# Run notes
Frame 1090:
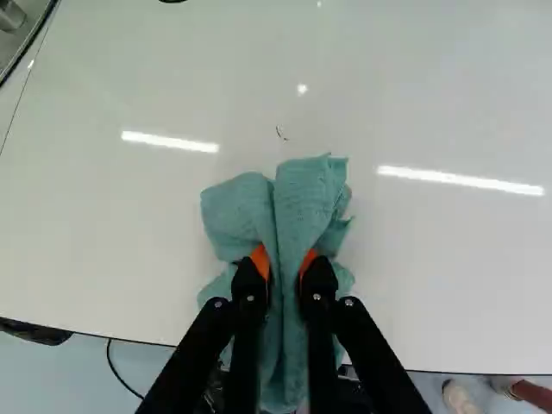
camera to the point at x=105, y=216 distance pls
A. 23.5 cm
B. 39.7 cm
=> A
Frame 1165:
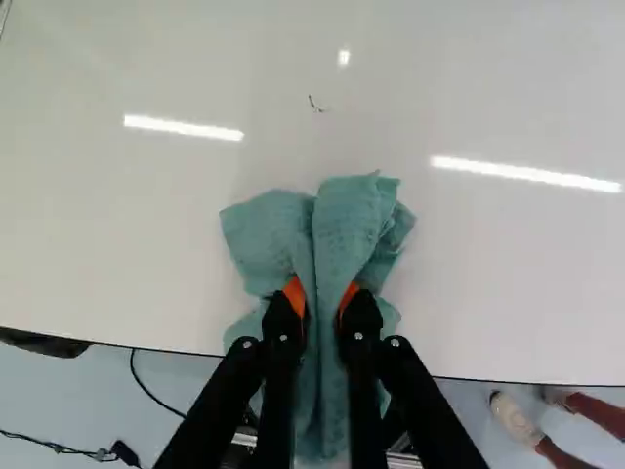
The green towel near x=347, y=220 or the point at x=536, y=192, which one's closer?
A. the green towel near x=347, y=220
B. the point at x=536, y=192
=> A
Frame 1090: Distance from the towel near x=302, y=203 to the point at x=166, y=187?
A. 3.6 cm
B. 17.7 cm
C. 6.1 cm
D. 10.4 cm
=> B
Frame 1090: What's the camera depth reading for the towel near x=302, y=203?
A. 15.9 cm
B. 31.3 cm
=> A
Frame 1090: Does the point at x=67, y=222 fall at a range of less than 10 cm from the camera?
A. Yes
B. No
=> B
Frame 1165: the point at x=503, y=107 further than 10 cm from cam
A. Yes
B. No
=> A
